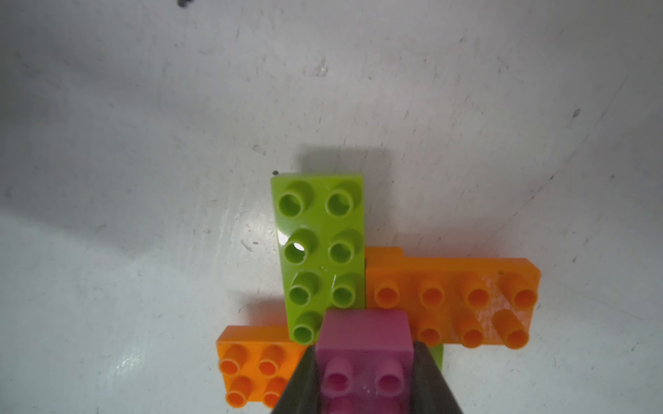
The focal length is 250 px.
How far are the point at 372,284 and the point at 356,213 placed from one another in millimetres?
24

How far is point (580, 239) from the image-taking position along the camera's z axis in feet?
0.326

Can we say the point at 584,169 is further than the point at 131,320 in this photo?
No

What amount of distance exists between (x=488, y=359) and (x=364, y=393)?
7.6cm

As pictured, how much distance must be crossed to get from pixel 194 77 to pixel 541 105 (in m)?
0.125

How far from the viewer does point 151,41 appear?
9.1cm

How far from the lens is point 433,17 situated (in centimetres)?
8.2

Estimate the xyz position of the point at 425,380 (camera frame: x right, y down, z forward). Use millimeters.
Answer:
(27, 46, 71)

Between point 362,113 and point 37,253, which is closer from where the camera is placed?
point 362,113

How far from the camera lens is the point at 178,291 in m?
0.119

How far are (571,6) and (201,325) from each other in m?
0.185

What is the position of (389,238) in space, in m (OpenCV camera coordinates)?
(0.024, 0.012, 0.104)

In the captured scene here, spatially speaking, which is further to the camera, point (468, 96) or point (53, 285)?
point (53, 285)

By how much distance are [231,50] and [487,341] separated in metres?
0.136

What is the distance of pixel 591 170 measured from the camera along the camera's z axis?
0.092m

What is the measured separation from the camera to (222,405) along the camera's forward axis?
0.136m

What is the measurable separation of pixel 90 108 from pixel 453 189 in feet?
0.469

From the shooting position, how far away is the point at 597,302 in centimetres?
10.6

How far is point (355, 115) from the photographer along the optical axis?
9.3cm

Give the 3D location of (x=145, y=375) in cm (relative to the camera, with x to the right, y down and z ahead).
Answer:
(-9.7, 8.2, 13.4)

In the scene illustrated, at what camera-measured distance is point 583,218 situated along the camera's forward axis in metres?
0.097
